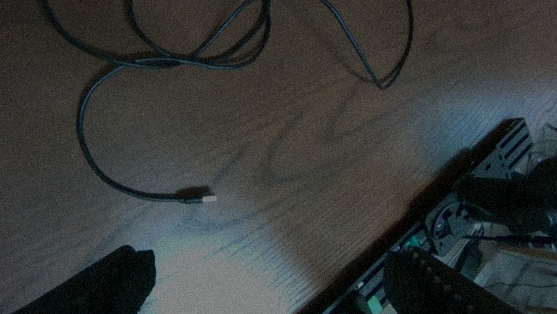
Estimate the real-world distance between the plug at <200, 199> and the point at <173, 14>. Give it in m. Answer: 0.185 m.
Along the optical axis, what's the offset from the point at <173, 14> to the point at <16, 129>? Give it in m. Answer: -0.058 m.
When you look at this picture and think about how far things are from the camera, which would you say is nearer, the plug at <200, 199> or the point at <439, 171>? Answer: The plug at <200, 199>.
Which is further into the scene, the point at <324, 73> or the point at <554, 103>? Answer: The point at <554, 103>.
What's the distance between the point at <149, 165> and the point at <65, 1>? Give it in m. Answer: 0.161 m.
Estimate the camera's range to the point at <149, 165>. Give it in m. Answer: 0.318 m.
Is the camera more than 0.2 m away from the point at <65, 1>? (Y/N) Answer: Y.
